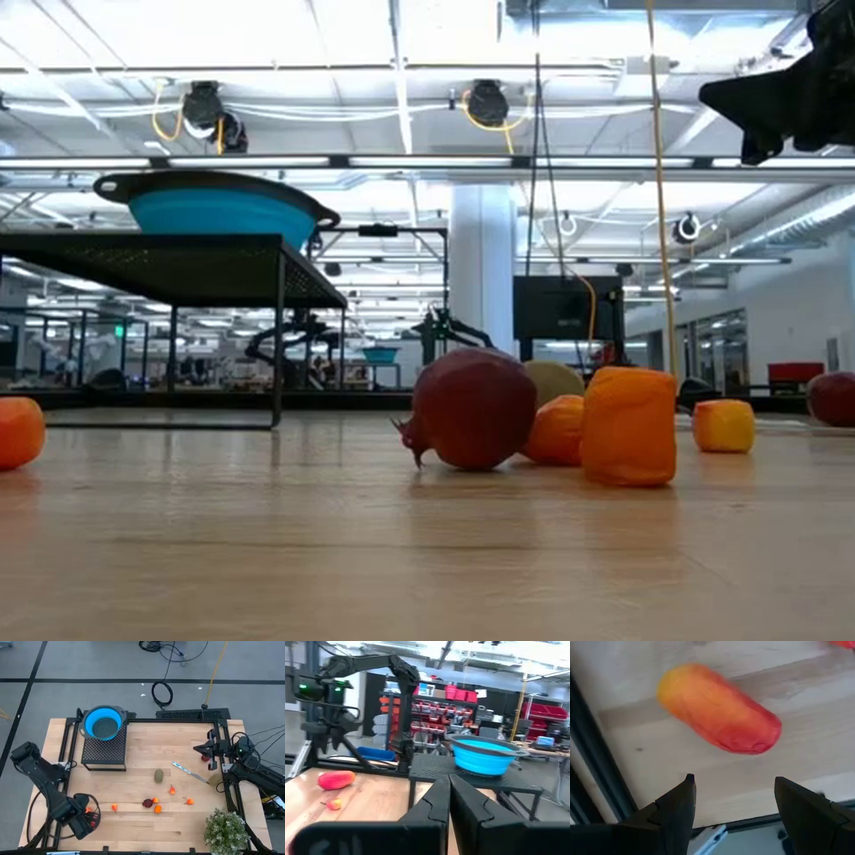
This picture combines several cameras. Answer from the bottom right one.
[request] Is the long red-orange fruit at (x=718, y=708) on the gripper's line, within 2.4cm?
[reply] No
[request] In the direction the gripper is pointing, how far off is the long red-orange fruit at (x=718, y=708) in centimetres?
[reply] 5.4cm
